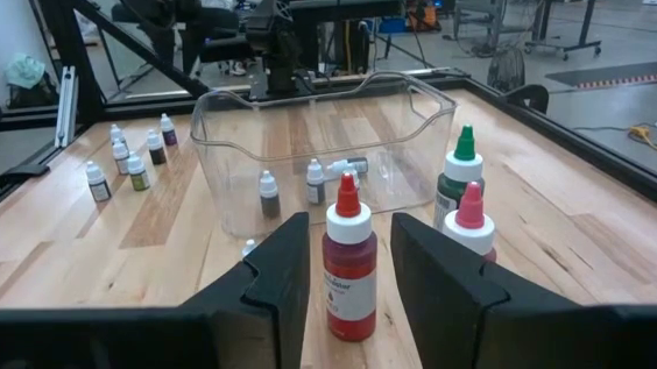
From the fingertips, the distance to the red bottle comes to 12.3 cm.
